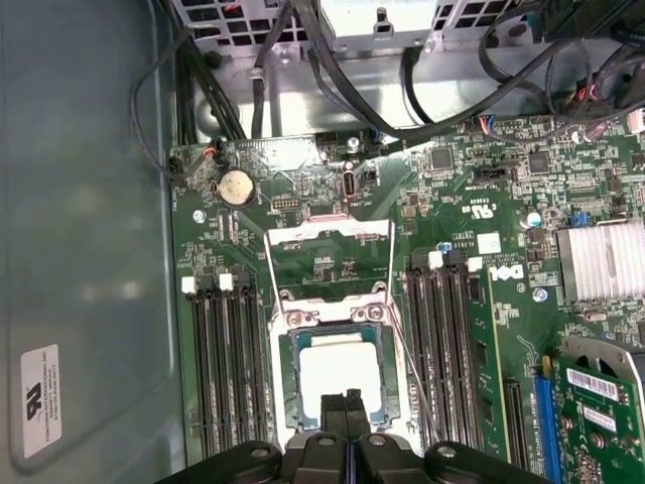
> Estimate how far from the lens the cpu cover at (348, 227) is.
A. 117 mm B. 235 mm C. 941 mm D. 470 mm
B
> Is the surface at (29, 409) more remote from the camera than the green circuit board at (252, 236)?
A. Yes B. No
B
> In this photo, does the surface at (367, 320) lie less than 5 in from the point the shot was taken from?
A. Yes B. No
B
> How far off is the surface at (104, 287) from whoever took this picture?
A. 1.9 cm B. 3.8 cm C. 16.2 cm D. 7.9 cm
C
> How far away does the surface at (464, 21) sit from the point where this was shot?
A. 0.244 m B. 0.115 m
A
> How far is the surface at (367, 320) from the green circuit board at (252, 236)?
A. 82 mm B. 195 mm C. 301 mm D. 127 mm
A
